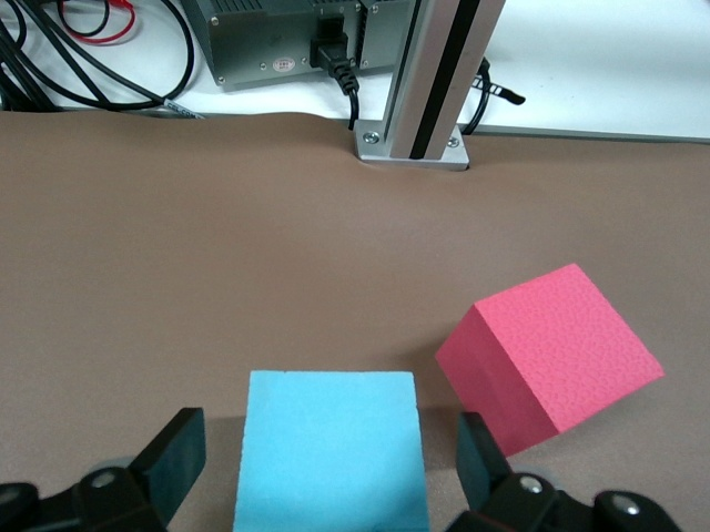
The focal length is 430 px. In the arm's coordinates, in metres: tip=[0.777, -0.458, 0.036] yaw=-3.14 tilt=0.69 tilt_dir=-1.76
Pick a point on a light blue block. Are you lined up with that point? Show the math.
Light blue block: at (334, 464)
Where the gripper would land if lowered vertically: (331, 433)
Gap right in the image ≈ 0.000 m
Gap up in the image ≈ -0.014 m
Image right, in the arm's axes = (cos(yaw), sin(yaw)) = (cos(-3.14), sin(-3.14)) = (-1.000, -0.002)
Image up, in the arm's axes = (-sin(yaw), cos(yaw)) = (0.002, -1.000)
Move = gap right × image right + gap up × image up = 0.000 × (-1.000, -0.002) + (-0.014) × (0.002, -1.000) = (0.000, 0.014) m
Goal = tip + move = (0.777, -0.458) + (0.000, 0.014) = (0.777, -0.444) m
Length of the move = √(0.000² + 0.014²) = 0.014 m
Lined up (within 0.02 m)? 0.014 < 0.02, so yes
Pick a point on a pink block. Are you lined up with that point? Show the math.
Pink block: at (540, 355)
Where the gripper would land if lowered vertically: (331, 433)
Gap right in the image ≈ 0.083 m
Gap up in the image ≈ 0.028 m
Image right, in the arm's axes = (cos(yaw), sin(yaw)) = (cos(-3.14), sin(-3.14)) = (-1.000, -0.002)
Image up, in the arm's axes = (-sin(yaw), cos(yaw)) = (0.002, -1.000)
Move = gap right × image right + gap up × image up = 0.083 × (-1.000, -0.002) + 0.028 × (0.002, -1.000) = (-0.083, -0.028) m
Goal = tip + move = (0.777, -0.458) + (-0.083, -0.028) = (0.694, -0.486) m
Length of the move = √((-0.083)² + (-0.028)²) = 0.088 m
Lined up (within 0.02 m)? 0.088 ≥ 0.02, so no
